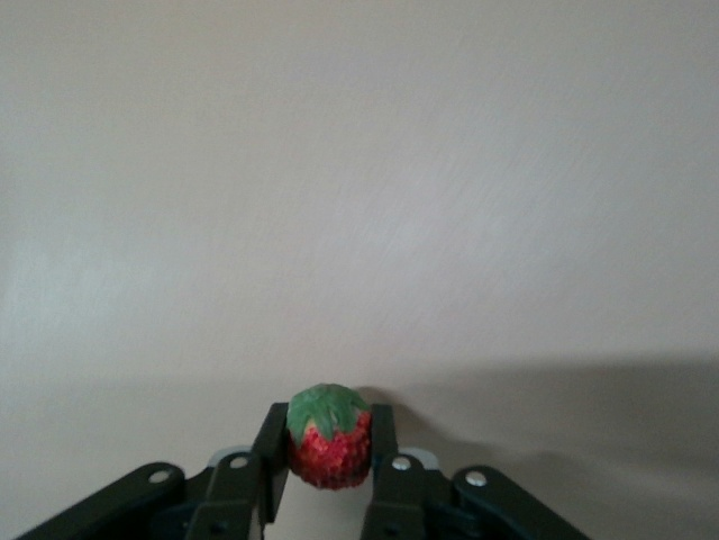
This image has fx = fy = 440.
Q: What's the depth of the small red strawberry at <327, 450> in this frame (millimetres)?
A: around 133 mm
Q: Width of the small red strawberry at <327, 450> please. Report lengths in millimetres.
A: around 26 mm
